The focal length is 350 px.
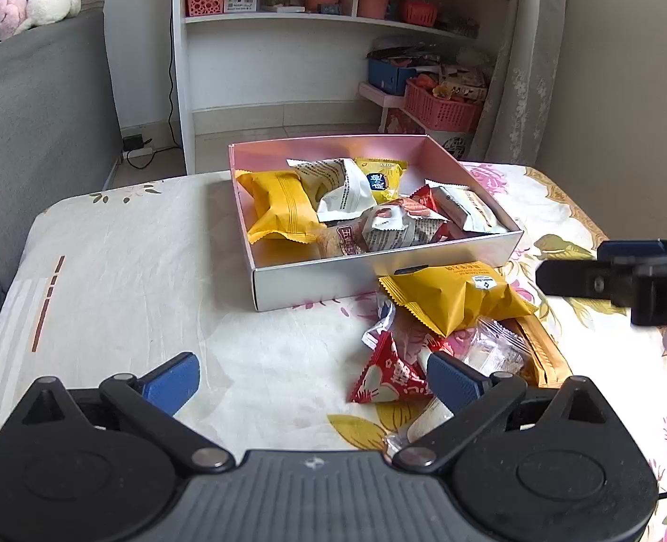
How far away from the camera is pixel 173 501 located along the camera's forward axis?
0.045 metres

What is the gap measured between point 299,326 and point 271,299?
0.029m

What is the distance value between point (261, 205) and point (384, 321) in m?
0.151

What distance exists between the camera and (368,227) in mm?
258

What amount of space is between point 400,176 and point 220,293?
0.234 m

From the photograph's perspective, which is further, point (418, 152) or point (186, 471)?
point (418, 152)

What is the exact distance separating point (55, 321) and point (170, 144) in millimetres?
993

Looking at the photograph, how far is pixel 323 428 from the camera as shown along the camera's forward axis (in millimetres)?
208

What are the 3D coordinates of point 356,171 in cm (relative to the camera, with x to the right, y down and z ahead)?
(2.2, -9.1, 31.7)

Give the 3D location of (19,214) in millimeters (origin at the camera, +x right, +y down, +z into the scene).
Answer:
(-463, -85, 361)

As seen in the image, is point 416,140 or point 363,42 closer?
point 416,140

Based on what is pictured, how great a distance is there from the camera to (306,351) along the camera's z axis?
9.71 inches

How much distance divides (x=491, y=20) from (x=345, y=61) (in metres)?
0.555

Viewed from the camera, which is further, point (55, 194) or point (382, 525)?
point (55, 194)

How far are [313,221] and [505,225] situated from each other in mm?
190

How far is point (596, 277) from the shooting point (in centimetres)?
11.9

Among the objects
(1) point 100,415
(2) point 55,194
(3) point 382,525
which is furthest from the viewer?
(2) point 55,194

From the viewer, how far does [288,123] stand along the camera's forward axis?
1218 mm

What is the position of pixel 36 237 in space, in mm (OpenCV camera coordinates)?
(-329, -38, 287)

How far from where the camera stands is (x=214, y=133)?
1.139 metres

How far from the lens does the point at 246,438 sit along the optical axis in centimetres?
19.7

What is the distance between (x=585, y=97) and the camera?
72.2 cm

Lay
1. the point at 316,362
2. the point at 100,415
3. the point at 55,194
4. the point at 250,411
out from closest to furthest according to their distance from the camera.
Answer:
the point at 100,415, the point at 250,411, the point at 316,362, the point at 55,194
